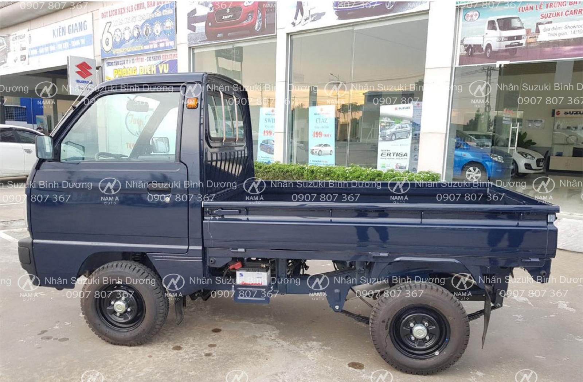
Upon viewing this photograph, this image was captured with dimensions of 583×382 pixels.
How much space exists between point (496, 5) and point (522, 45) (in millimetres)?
876

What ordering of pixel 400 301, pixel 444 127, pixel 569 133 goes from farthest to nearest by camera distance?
pixel 569 133 → pixel 444 127 → pixel 400 301

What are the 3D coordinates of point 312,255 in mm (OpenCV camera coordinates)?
(162, 508, 3252)

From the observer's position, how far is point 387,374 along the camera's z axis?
3281mm

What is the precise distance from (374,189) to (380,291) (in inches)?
50.2

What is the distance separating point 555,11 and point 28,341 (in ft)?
27.6

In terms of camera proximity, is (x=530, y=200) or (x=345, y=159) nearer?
(x=530, y=200)

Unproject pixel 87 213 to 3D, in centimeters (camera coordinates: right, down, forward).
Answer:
(-170, 19, 346)

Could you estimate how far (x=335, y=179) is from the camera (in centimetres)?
854

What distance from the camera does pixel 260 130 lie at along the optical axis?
11086 mm

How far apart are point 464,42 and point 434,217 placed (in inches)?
226

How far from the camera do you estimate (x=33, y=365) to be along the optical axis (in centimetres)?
333

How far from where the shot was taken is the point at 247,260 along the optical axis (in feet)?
12.0

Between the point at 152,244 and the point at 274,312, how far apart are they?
5.29ft

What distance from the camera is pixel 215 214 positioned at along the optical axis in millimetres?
3338

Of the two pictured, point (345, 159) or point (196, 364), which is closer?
point (196, 364)

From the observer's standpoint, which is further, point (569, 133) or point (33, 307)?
point (569, 133)

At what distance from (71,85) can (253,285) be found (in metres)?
12.4

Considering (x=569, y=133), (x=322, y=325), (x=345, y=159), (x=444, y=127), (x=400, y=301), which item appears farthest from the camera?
(x=569, y=133)

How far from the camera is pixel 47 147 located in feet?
11.1

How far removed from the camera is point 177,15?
1193cm

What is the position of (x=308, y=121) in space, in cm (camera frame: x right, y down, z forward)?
(41, -171, 1020)

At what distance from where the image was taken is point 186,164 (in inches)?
131
